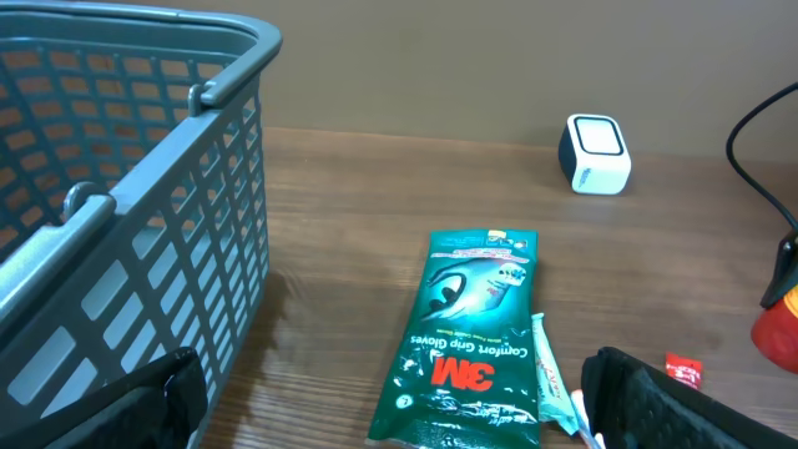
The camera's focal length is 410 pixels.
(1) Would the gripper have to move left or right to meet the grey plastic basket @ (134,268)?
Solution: Left
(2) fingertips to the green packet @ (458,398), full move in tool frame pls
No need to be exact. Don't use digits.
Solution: Fifty-one millimetres right / two hundred eighteen millimetres down / one hundred eighty millimetres forward
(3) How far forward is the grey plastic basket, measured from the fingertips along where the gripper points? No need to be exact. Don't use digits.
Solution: Ninety-five millimetres
